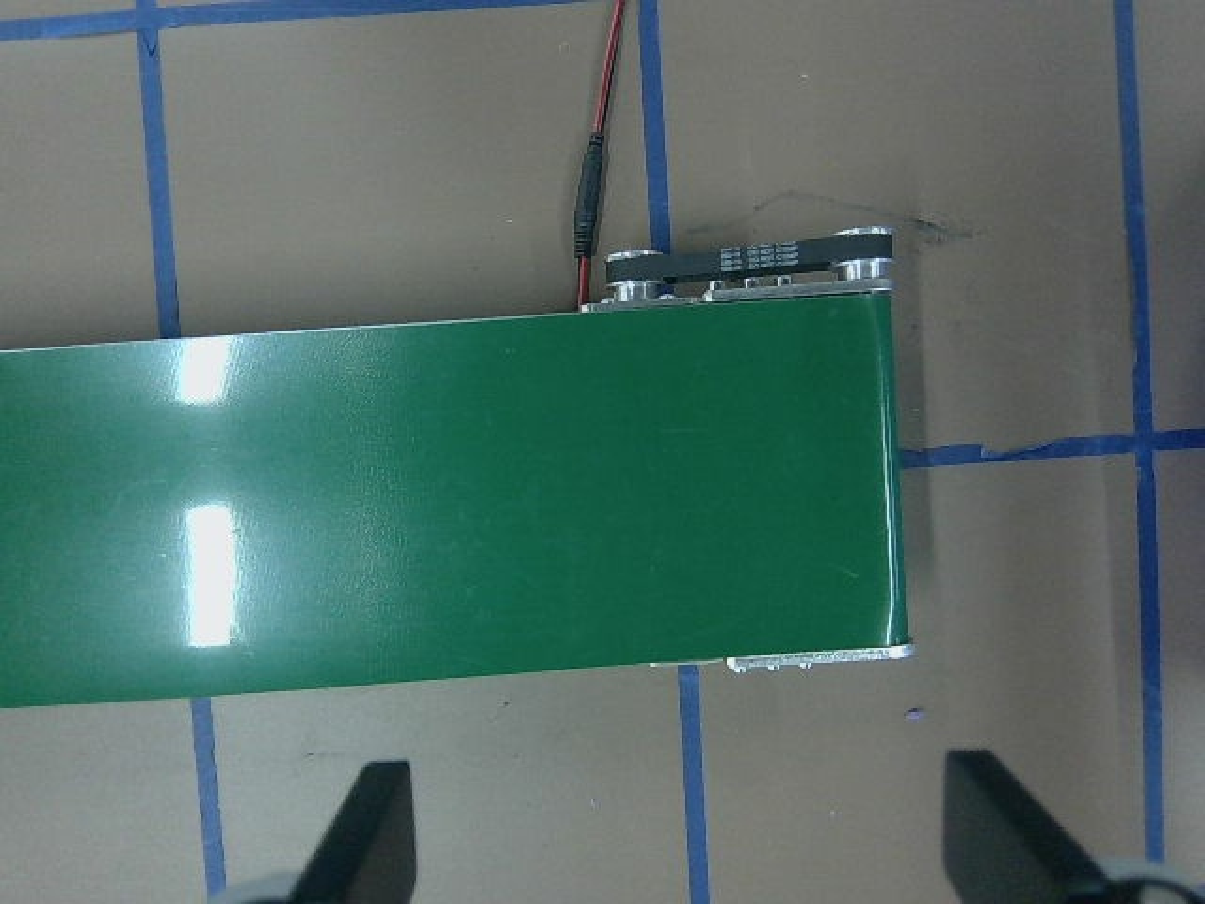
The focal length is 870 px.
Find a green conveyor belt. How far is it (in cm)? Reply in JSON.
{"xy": [454, 507], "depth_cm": 36.9}
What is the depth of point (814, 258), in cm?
37.0
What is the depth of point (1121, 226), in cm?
43.5
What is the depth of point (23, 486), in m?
0.364
